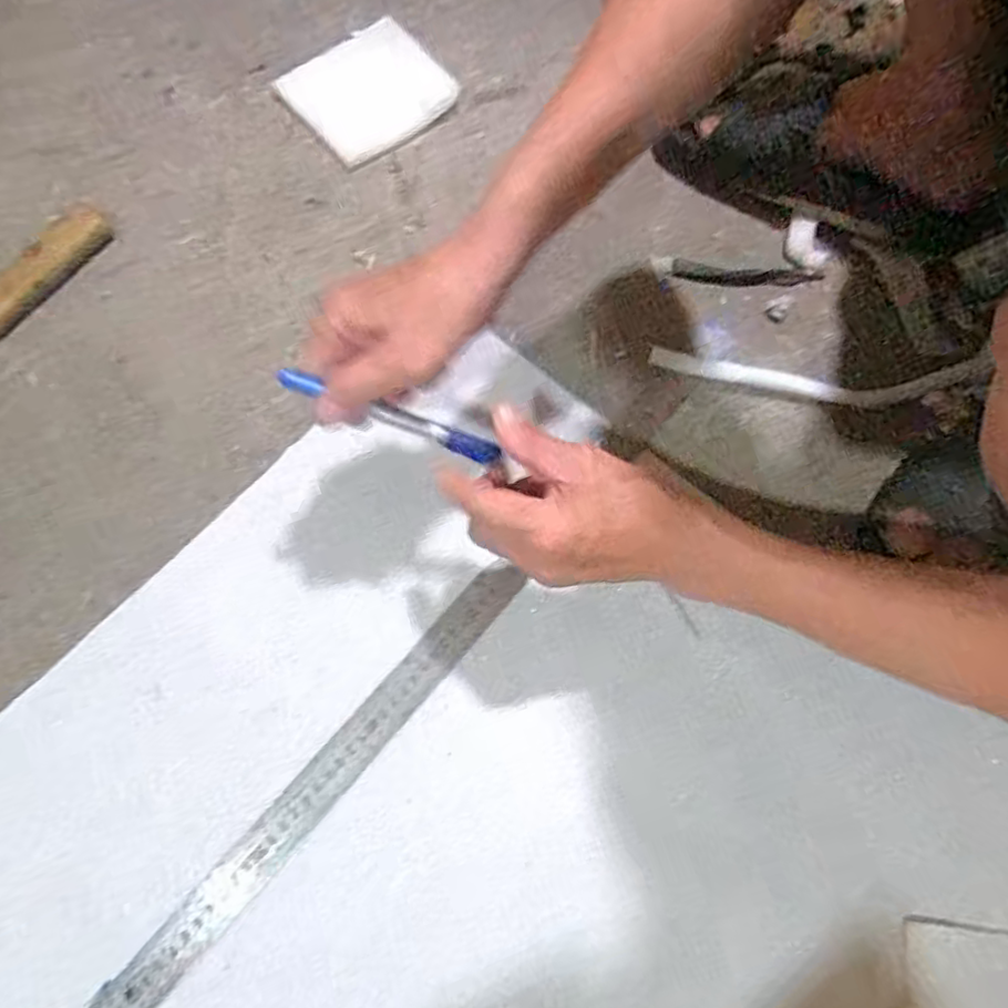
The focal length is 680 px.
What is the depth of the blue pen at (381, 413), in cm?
37.9
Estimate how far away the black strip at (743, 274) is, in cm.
56.0
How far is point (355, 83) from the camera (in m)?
0.599
